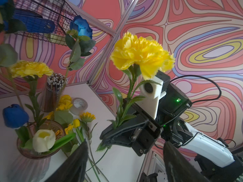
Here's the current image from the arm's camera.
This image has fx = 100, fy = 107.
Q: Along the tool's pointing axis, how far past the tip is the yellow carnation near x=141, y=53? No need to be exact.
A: 4 centimetres
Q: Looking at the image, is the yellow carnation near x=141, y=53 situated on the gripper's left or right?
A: Right
